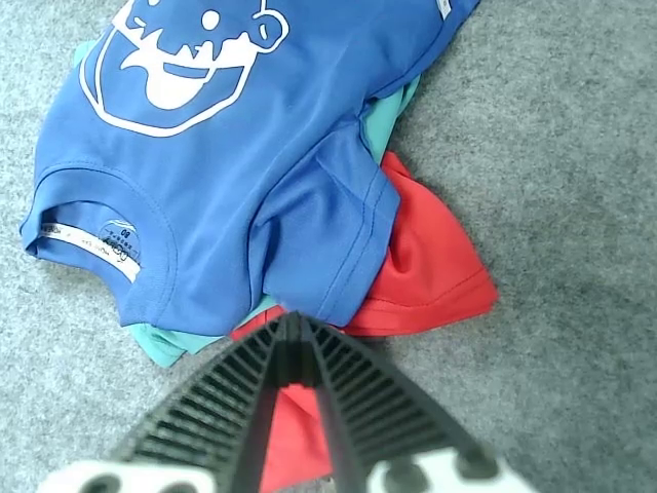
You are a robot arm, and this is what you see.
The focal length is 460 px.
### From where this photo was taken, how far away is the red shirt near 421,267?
Looks like 23.7 cm.

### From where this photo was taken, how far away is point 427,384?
Looks like 26.3 cm.

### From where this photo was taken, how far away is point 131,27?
Looks like 29.1 cm.

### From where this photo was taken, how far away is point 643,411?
Looks like 24.5 cm.

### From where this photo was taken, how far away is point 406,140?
Looks like 28.9 cm.

